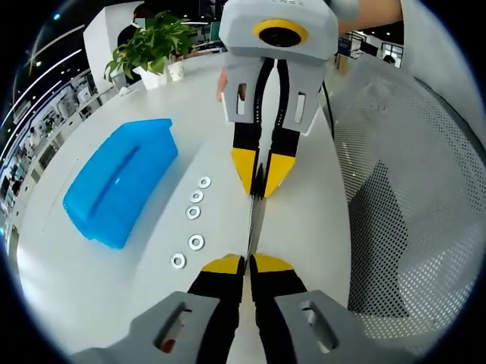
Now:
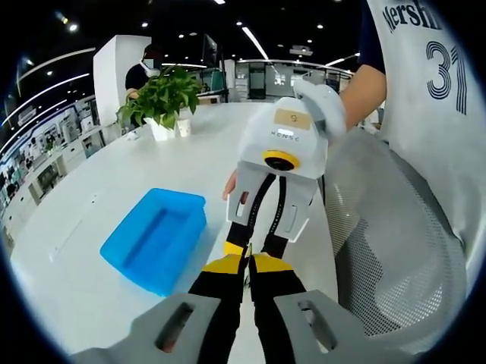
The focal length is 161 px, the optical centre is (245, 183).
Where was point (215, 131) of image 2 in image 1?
[210, 72]
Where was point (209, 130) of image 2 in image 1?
[204, 71]
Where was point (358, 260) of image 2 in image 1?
[378, 214]
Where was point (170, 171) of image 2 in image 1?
[154, 111]
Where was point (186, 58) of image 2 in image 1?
[185, 16]
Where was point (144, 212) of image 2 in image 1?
[113, 151]
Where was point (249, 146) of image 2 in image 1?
moved
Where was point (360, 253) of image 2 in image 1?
[381, 204]
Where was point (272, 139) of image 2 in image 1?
moved
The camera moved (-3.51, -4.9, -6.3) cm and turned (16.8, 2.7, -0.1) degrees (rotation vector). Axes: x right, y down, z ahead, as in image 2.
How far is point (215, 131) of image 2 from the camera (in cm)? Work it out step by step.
In image 1: (210, 72)
Lens distortion: too large to triangulate
Estimated depth ≈ 71.3 cm
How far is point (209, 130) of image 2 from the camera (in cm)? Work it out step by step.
In image 1: (204, 71)
Lens distortion: too large to triangulate
Estimated depth ≈ 74.0 cm
